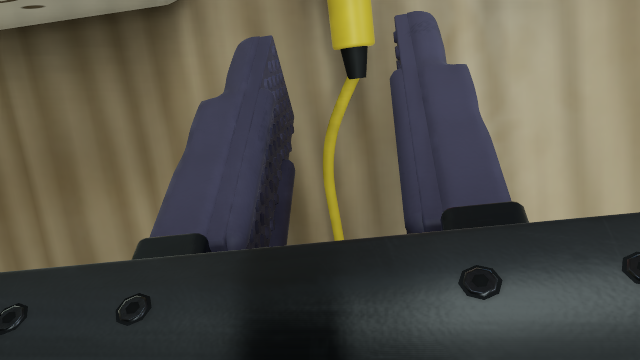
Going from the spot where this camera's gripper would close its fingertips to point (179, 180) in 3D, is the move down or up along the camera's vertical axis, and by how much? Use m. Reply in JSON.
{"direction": "down", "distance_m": 0.032}

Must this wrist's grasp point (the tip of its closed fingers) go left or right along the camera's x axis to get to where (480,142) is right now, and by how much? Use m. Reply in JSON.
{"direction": "right", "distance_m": 0.023}

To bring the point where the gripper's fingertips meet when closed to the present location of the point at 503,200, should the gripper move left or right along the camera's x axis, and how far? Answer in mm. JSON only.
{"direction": "right", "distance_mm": 23}

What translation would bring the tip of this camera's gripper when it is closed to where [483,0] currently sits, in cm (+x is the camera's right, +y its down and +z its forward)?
(6.0, -4.1, 6.2)

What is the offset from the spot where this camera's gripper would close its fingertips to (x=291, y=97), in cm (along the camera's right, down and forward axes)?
(-1.8, -0.5, 8.0)

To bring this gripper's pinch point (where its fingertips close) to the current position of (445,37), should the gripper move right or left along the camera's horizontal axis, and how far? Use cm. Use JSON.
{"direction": "right", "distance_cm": 4.6}

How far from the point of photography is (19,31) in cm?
24.0

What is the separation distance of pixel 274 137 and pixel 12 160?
18.4cm

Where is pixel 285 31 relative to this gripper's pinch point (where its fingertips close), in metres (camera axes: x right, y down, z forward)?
(-0.020, -0.032, 0.074)

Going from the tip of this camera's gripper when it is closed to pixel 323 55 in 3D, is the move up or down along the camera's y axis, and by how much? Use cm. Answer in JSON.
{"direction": "up", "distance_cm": 2.2}

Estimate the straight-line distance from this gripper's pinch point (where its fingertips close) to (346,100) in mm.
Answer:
28

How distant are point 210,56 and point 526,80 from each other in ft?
0.440

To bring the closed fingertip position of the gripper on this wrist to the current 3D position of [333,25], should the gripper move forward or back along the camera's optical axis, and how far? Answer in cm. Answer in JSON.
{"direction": "forward", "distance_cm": 1.8}

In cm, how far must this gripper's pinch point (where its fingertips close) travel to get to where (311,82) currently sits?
7.9

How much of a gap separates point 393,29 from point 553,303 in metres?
0.179

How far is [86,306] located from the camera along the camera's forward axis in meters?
0.070

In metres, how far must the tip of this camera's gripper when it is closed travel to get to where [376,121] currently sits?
0.080

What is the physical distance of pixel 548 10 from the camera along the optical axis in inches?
8.25

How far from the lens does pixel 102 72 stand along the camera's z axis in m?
0.239

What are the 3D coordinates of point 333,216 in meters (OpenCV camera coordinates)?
(0.005, 0.014, 0.204)
